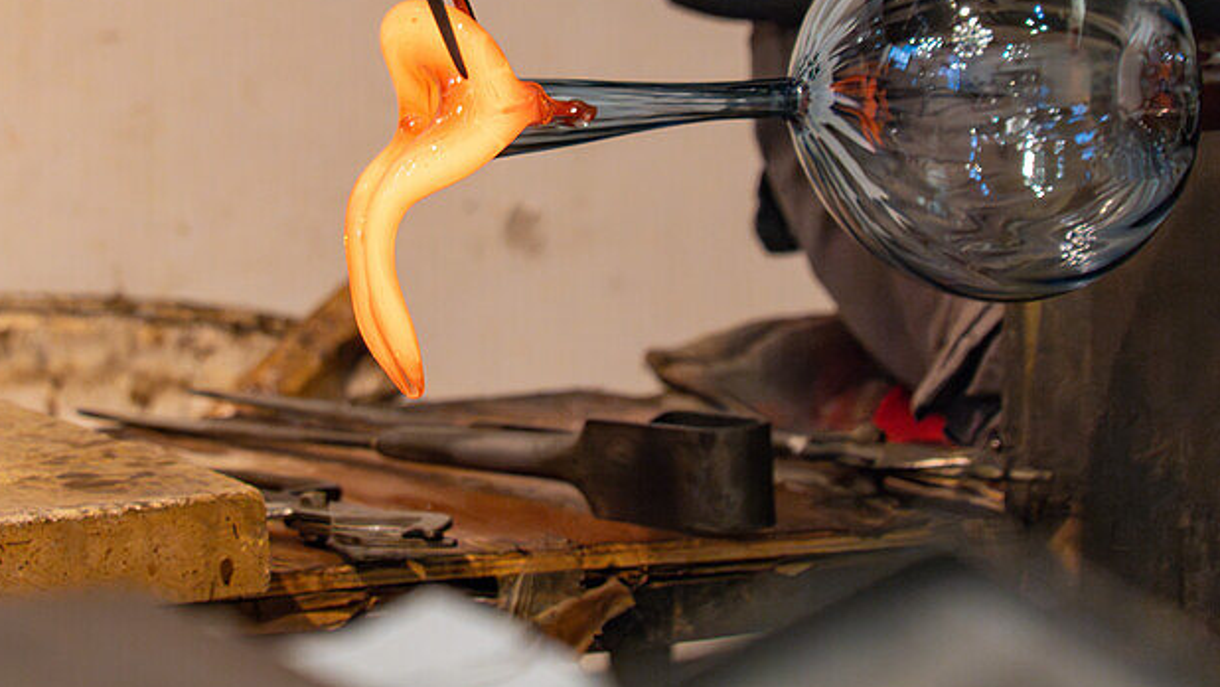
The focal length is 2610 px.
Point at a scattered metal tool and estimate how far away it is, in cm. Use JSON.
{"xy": [585, 458], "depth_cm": 102.8}
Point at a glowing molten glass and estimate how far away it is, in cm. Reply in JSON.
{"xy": [429, 160], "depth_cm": 83.7}
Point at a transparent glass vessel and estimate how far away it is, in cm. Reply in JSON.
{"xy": [974, 95], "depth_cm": 82.8}
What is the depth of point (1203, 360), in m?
0.939
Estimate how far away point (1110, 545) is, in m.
1.000
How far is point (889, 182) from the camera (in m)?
0.851
